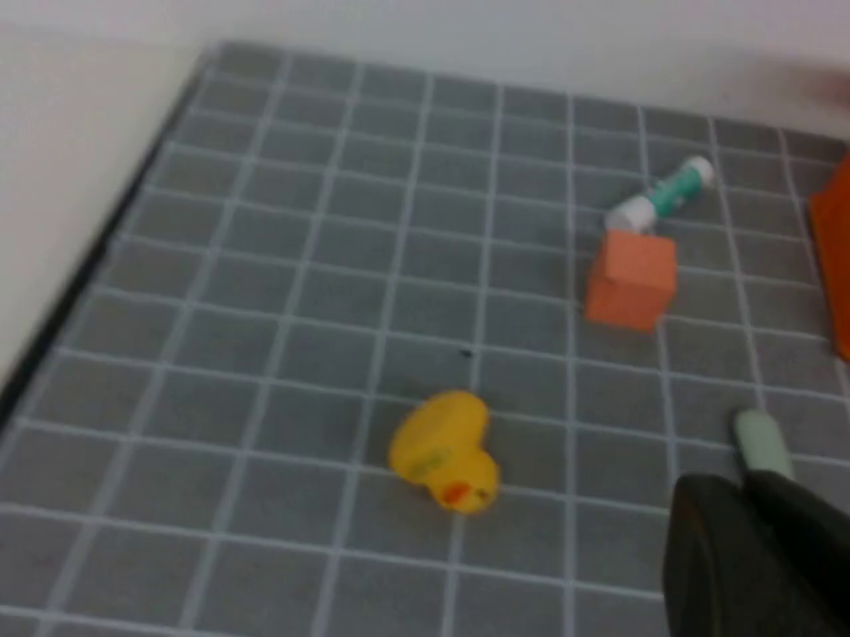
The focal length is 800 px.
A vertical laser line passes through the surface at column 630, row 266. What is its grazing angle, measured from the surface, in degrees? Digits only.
86
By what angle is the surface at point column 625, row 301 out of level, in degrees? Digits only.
87
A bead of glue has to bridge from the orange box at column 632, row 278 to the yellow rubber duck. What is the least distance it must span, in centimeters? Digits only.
11.1
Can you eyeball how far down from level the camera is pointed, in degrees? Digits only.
48
